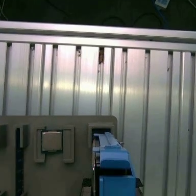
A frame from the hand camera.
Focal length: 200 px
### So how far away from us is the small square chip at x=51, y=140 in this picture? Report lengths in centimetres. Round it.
33 centimetres

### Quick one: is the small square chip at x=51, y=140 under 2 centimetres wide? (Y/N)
N

